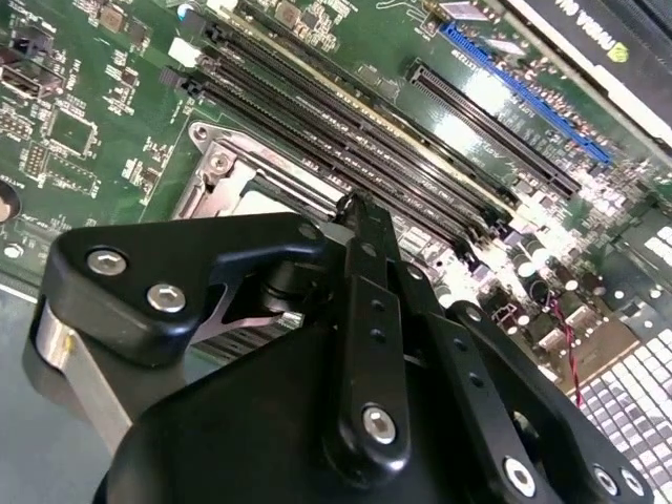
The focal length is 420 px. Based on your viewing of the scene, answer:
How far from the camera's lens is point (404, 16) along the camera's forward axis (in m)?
0.152

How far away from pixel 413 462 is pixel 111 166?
0.173 metres

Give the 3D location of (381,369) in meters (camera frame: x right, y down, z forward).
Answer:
(0.009, 0.022, 0.077)

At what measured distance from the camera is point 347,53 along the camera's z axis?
0.520ft

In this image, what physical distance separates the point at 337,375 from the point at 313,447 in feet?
0.043

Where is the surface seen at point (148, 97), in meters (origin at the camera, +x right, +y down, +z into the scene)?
(-0.075, -0.061, 0.166)

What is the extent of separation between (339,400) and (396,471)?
0.044 ft

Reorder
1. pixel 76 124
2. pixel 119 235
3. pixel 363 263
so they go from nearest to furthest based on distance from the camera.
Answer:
pixel 119 235, pixel 363 263, pixel 76 124

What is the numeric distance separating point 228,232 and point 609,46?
0.325ft

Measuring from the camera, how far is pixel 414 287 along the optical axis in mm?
120

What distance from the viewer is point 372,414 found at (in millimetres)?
66

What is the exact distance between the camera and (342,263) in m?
0.117

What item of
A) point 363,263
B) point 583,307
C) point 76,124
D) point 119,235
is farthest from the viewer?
point 583,307

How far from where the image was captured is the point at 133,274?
75 mm

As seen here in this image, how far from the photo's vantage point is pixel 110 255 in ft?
0.251

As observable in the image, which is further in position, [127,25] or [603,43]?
[127,25]

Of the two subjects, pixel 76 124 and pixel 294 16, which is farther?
pixel 76 124

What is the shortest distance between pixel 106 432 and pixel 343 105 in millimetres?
137

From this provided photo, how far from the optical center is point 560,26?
9.3 cm

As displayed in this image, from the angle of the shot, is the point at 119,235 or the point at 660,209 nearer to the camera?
the point at 119,235

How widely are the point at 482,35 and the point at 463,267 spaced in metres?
0.117

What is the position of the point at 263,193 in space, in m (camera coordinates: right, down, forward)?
(-0.031, -0.024, 0.181)

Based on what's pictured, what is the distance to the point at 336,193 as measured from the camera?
18.7cm
